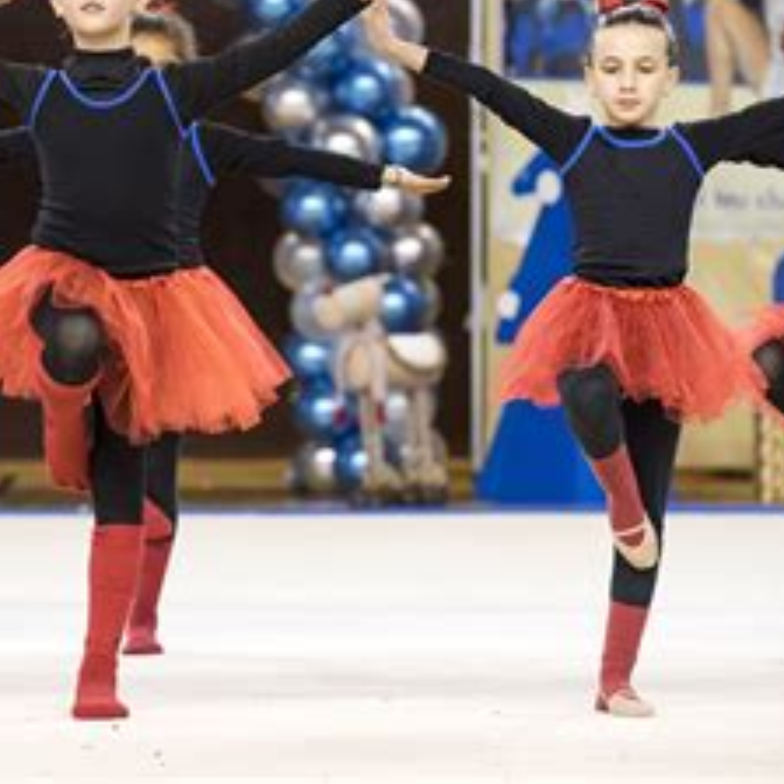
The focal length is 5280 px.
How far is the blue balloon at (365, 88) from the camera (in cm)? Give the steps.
Edges: (332, 87), (396, 87)
Actual size: about 21.5 cm
Size in pixels = 396 - 332 = 64 px
Depth = focal length * actual size / size in pixels = 5280 * 21.5 / 64 = 1773.8 cm
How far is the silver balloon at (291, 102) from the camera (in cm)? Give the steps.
Edges: (261, 106), (321, 106)
Actual size: about 20.4 cm
Size in pixels = 321 - 261 = 60 px
Depth = focal length * actual size / size in pixels = 5280 * 20.4 / 60 = 1795.2 cm
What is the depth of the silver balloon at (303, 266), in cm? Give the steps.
Edges: (294, 231), (294, 293)
Actual size: about 21.3 cm
Size in pixels = 293 - 231 = 62 px
Depth = focal length * actual size / size in pixels = 5280 * 21.3 / 62 = 1813.9 cm
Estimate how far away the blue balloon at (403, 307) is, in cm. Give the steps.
Edges: (405, 276), (405, 332)
Actual size: about 18.8 cm
Size in pixels = 332 - 276 = 56 px
Depth = focal length * actual size / size in pixels = 5280 * 18.8 / 56 = 1772.6 cm
